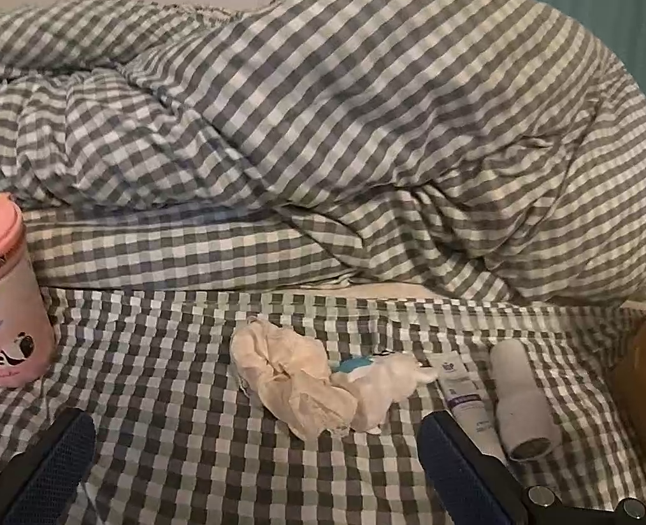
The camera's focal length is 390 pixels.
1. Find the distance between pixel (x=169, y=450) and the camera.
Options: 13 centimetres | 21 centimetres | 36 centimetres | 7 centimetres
21 centimetres
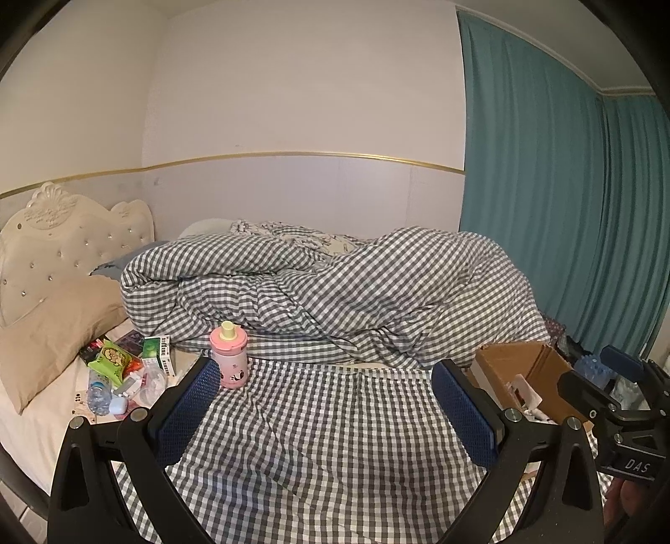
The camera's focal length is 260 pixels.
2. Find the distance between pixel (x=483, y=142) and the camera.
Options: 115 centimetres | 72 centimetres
115 centimetres
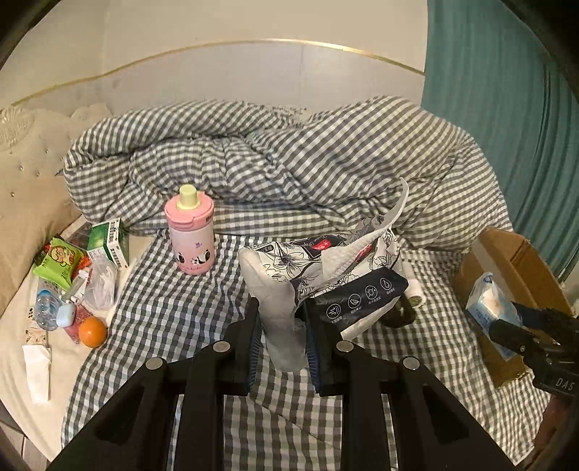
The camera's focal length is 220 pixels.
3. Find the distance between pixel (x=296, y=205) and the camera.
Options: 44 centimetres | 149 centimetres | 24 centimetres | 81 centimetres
44 centimetres
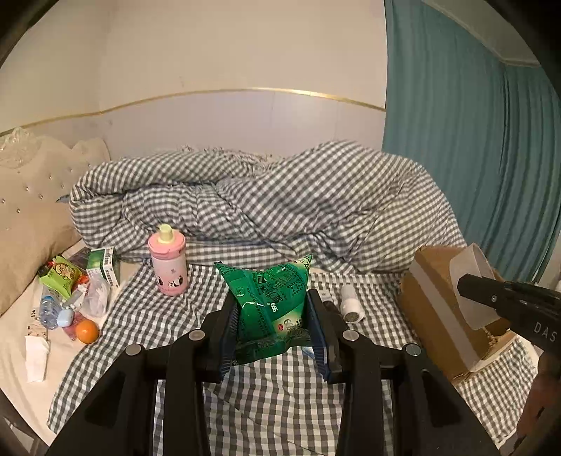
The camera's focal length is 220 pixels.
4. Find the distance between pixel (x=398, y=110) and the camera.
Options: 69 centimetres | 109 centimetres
109 centimetres
